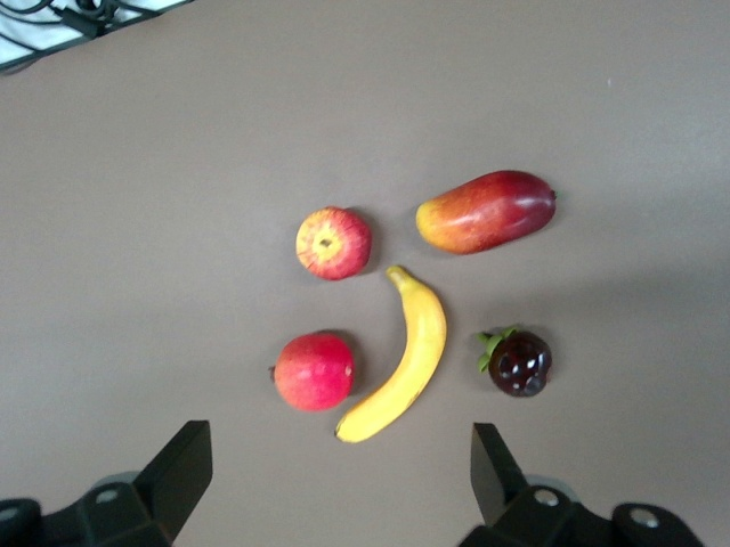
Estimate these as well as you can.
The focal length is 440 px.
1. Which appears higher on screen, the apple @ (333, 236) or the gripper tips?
the apple @ (333, 236)
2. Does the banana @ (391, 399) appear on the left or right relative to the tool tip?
right
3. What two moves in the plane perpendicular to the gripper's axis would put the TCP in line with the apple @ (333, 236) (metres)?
left 0.02 m and up 0.08 m
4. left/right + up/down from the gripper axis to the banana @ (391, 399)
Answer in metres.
right 0.03 m and down 0.08 m
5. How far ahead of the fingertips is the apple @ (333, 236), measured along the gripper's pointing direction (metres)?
about 0.24 m
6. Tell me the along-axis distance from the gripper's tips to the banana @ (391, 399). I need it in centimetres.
about 27 cm
